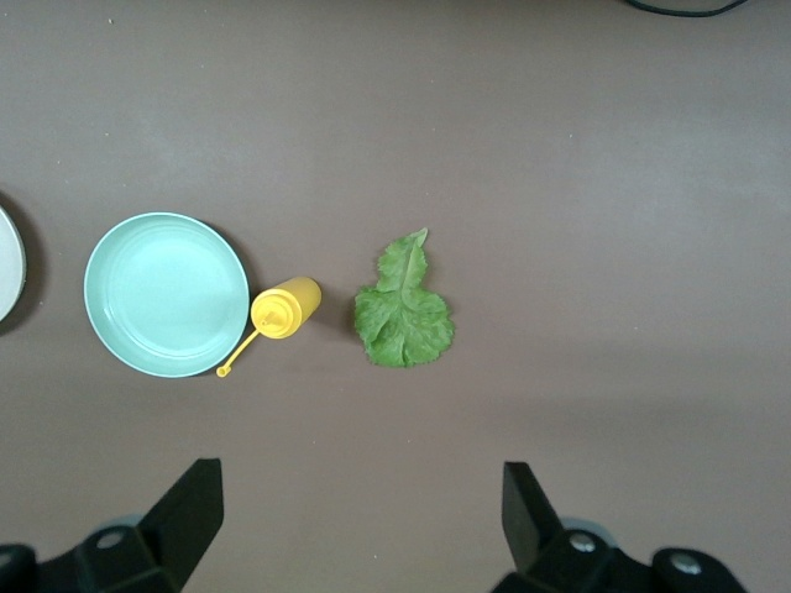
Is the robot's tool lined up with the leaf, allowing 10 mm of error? No
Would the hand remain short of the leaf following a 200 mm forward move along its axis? Yes
